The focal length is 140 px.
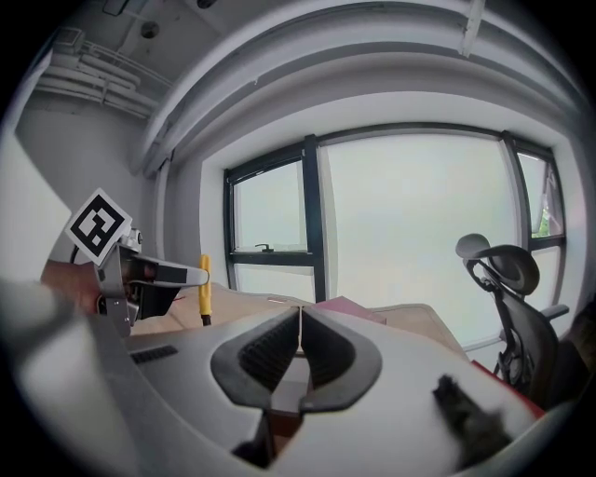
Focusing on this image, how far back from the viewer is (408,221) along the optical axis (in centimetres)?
77.3

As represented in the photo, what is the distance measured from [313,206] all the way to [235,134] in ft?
2.703

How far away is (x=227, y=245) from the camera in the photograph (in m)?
1.270

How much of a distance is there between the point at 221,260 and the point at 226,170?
2.980 ft

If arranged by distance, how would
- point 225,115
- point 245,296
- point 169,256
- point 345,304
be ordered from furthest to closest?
point 169,256
point 225,115
point 245,296
point 345,304

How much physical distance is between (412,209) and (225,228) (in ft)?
5.042

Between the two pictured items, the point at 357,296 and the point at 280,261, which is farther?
the point at 280,261

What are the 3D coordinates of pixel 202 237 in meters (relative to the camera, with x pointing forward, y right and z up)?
(1.064, -0.837, 0.005)

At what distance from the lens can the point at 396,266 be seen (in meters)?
0.809

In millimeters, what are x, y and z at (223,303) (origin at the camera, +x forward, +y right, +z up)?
(635, -393, -339)

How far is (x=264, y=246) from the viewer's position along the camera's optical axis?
118.6 cm

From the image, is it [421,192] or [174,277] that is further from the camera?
[421,192]

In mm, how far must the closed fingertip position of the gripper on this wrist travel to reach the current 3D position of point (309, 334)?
28

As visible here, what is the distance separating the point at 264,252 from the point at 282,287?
0.323m

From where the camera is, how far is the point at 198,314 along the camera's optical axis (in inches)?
19.68

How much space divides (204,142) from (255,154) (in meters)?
0.578

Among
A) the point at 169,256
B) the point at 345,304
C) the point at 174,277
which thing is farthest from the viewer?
the point at 169,256

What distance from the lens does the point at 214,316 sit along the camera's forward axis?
1.651 ft

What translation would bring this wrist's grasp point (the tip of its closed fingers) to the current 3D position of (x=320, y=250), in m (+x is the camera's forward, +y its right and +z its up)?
(0.800, 0.141, -0.029)

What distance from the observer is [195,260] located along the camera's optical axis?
1090mm

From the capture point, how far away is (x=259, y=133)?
838 mm

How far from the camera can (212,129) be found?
94.4cm

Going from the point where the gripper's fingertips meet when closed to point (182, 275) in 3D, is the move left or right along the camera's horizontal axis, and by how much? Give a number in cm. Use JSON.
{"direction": "left", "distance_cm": 14.6}

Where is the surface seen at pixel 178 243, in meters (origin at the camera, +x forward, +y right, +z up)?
(1.247, -1.325, -0.065)

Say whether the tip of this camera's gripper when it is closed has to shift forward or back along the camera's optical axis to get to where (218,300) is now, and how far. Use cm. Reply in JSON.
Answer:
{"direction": "forward", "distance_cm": 56.3}

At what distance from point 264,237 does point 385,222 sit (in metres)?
0.951

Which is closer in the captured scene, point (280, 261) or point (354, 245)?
point (354, 245)
